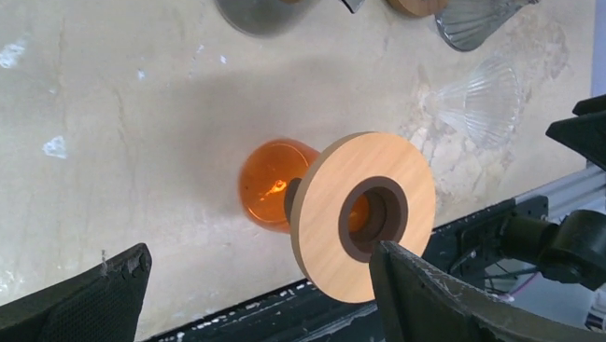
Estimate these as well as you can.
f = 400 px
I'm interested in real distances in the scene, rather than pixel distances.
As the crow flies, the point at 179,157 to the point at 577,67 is 63.6 cm.
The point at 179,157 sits 34.4 cm from the camera.
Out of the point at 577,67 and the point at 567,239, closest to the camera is the point at 567,239.
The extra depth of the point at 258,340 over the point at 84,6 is 11.2 cm.
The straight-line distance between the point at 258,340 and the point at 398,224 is 21.2 cm.
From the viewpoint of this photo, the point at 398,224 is 29.0 cm away.
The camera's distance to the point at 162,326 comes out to 35.5 cm.
